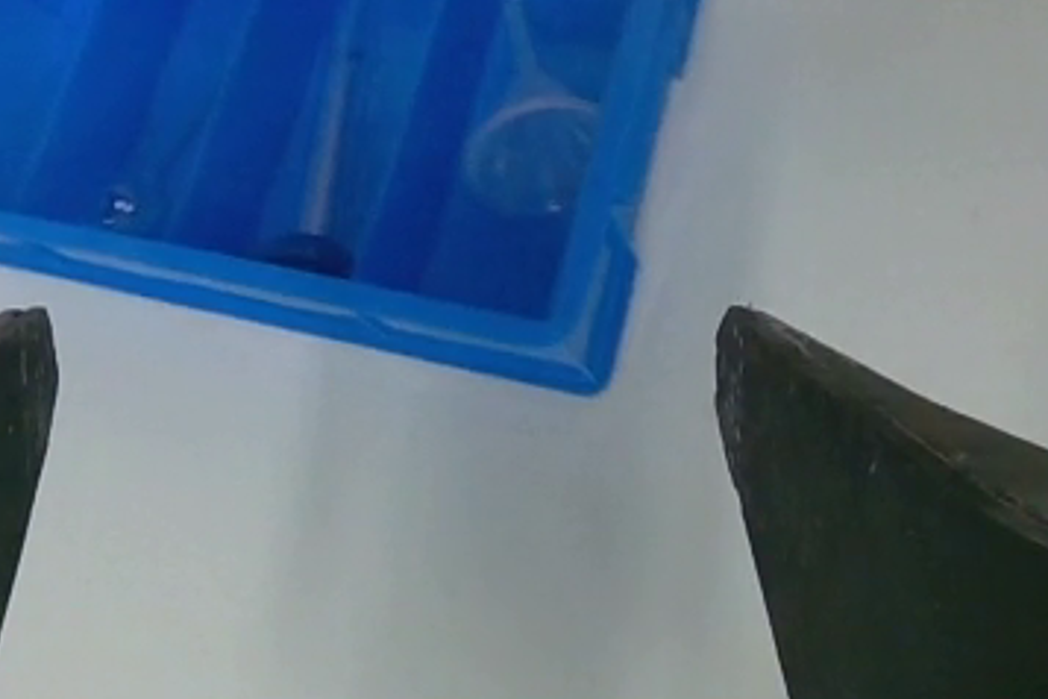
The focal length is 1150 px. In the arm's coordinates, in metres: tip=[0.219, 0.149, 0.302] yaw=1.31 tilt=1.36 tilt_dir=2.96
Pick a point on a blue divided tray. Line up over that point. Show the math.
Blue divided tray: pixel (98, 98)
Going straight down, the gripper lands at: (704, 601)
Error right in the image ≈ -0.234 m
Error up in the image ≈ 0.223 m
Image right, in the arm's axes = (cos(yaw), sin(yaw)) = (cos(1.31), sin(1.31)) = (0.258, 0.966)
Image up, in the arm's axes = (-sin(yaw), cos(yaw)) = (-0.966, 0.258)
Move = error right × image right + error up × image up = -0.234 × (0.258, 0.966) + 0.223 × (-0.966, 0.258) = (-0.276, -0.169) m
New position = tip + move = (0.219, 0.149) + (-0.276, -0.169) = (-0.057, -0.020) m
Distance to move = √((-0.276)² + (-0.169)²) = 0.324 m
Lined up before the move (within 0.02 m)? 0.324 ≥ 0.02, so no
